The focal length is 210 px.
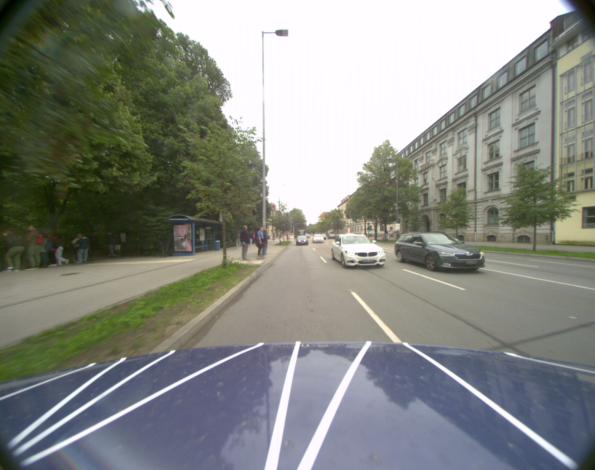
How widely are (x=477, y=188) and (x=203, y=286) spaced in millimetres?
38411

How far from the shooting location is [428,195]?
41.2 m

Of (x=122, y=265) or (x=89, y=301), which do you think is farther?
(x=122, y=265)

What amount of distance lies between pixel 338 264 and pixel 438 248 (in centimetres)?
419

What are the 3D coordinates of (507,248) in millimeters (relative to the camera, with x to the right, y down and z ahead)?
(16037, 879, 16020)

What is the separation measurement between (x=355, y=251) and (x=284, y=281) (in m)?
3.98

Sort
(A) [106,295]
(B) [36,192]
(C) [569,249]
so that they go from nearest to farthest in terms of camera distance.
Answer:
1. (B) [36,192]
2. (A) [106,295]
3. (C) [569,249]

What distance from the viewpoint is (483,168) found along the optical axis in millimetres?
29307

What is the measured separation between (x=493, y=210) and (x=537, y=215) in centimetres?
1850

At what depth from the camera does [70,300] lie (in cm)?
469

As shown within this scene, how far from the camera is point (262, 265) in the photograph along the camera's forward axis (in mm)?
10215

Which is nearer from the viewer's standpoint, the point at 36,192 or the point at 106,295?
the point at 36,192

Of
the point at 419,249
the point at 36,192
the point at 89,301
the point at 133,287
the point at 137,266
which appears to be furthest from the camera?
the point at 137,266

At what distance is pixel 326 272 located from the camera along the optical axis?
809cm

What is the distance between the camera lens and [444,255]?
8.10m

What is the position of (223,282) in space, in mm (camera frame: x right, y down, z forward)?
(-2350, 1402, 6516)

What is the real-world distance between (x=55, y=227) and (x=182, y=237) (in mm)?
33103

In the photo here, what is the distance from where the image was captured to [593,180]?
59.0ft

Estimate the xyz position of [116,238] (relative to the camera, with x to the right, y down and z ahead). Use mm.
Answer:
(-13191, 99, 15142)

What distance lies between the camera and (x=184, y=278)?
698cm

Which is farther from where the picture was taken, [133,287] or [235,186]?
[235,186]

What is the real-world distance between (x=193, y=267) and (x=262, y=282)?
12.2 ft

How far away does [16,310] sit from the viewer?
3996 mm
